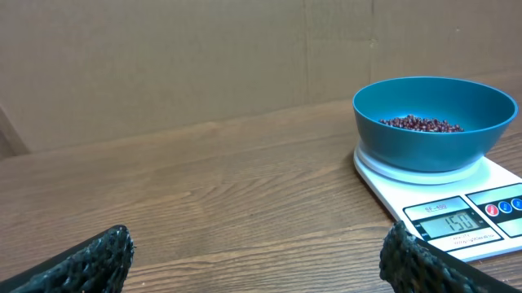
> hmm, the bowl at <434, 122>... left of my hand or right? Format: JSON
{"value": "right"}
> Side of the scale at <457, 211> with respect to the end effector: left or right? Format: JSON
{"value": "right"}
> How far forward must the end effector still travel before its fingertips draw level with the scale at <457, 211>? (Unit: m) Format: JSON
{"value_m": 0.143}
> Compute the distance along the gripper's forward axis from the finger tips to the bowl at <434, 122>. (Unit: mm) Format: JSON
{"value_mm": 269}
